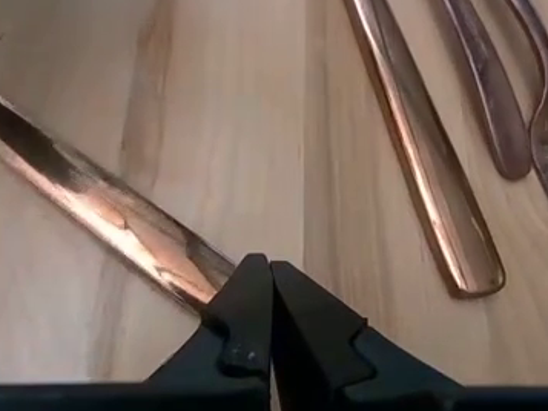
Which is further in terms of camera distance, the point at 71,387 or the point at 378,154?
the point at 378,154

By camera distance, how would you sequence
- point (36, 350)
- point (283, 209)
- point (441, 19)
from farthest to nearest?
point (441, 19)
point (283, 209)
point (36, 350)

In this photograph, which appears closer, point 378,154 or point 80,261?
point 80,261

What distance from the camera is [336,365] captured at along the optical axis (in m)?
0.065

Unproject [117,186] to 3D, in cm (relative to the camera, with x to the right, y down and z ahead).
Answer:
(-3.7, -0.5, 11.4)

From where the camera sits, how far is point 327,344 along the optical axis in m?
0.070

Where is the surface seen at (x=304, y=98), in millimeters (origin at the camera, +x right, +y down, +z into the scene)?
(8, -29, 134)

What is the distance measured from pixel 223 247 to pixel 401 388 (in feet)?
0.211

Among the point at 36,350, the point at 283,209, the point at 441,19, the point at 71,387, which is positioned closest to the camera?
the point at 71,387

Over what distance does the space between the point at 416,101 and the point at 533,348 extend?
0.069 meters

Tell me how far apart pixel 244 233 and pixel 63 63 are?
6.4 centimetres

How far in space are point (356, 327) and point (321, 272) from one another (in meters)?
0.044

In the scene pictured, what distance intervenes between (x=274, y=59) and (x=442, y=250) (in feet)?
0.219

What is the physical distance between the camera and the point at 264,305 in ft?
0.271

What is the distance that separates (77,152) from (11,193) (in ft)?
0.058

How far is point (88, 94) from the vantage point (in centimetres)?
12.1

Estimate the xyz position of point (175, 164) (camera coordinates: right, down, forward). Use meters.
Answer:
(-0.024, -0.010, 0.120)

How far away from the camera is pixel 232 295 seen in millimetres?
87

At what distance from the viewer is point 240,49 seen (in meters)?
0.135

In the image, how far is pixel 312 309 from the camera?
8.2 centimetres

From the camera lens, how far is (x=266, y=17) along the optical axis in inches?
5.54

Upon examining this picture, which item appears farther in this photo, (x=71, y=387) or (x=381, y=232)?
(x=381, y=232)

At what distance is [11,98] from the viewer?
0.116m
